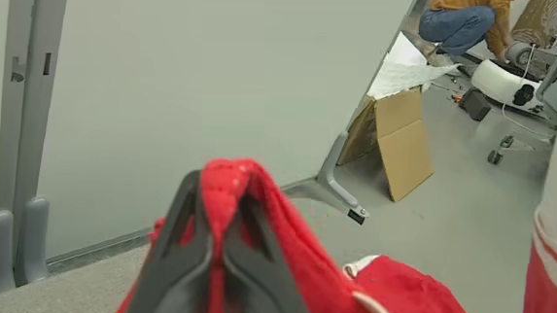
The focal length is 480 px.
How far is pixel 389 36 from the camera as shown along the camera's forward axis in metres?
1.201

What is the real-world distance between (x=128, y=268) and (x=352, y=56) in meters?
0.806

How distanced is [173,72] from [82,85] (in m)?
0.158

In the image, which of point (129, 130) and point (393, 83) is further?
point (393, 83)

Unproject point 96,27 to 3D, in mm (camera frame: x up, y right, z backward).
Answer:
(163, -229, -581)

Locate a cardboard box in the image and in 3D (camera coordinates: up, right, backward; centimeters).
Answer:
(400, 138), at (5.8, 40.7, -171.6)

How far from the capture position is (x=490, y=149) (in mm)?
2329

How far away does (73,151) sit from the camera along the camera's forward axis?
2.175 ft

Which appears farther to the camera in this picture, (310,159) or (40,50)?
(310,159)

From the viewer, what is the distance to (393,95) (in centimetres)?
166.7

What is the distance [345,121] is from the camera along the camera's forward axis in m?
1.298

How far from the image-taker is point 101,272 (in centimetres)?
45.8

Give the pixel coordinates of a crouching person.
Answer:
(479, 8)

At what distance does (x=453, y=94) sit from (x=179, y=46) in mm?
2405

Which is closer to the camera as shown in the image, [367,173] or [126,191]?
[126,191]

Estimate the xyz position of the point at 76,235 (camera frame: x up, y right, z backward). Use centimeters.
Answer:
(-13.6, -34.3, -77.1)

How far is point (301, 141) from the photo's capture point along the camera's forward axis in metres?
1.181

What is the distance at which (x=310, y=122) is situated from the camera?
1.159 meters

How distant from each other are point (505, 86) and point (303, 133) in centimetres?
199.3
